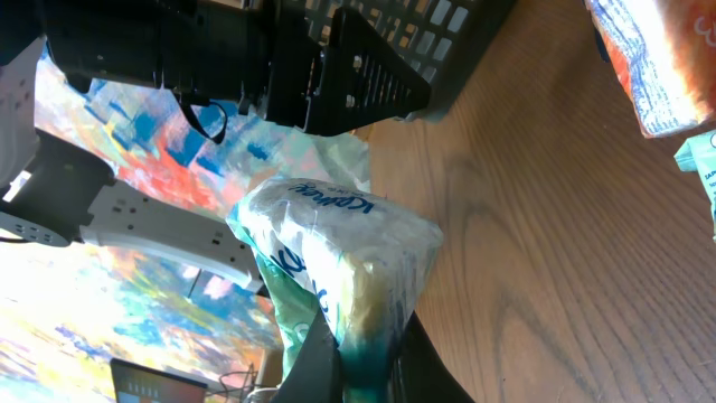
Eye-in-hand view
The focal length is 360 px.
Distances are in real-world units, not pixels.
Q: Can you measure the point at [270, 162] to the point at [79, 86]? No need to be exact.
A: 859mm
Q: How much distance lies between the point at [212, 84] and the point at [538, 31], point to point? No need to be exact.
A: 302mm
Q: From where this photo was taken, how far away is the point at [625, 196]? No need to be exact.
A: 205mm
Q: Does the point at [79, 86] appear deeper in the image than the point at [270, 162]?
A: nope
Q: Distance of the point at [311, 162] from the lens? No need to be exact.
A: 1061mm
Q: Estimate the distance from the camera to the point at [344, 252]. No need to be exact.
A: 78mm
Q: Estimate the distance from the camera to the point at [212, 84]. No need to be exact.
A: 208mm
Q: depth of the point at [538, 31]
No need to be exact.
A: 340mm
